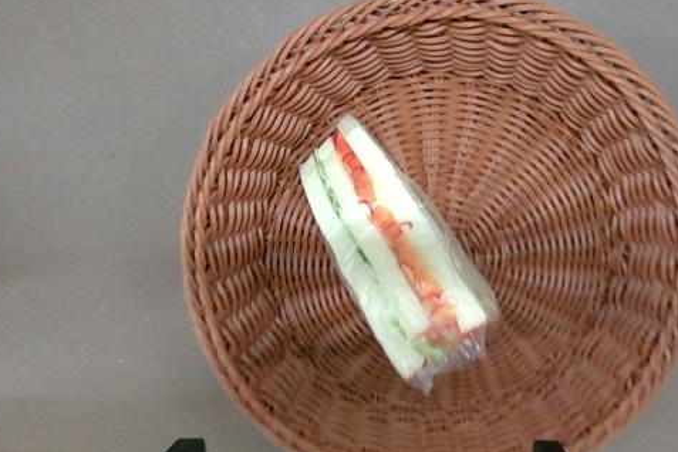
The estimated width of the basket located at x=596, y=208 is twenty-nine centimetres.
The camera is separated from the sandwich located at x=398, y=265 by twenty-five centimetres.
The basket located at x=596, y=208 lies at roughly thirty-four centimetres from the camera.
